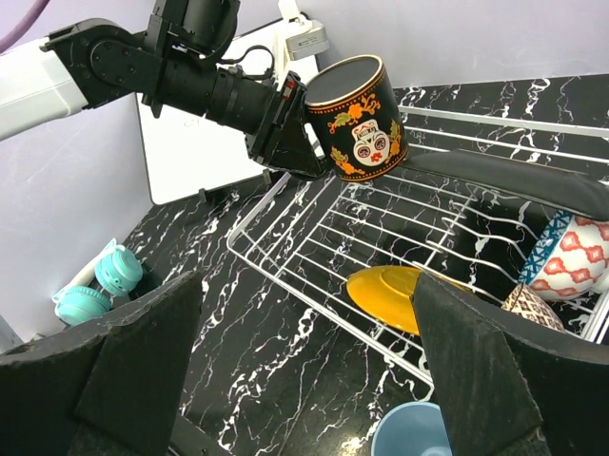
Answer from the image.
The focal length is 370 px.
Would panning the wrist camera slightly left bring the pale blue cup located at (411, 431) nearer the image centre? Format: JSON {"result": "no"}
To look directly at the pale blue cup, should a person facing the camera head-on turn right or left? Format: JSON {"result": "left"}
Were the photo printed and hung upside down on a wall, which of the black-orange mug or the pale blue cup would be seen nearer the floor? Format: JSON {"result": "the black-orange mug"}
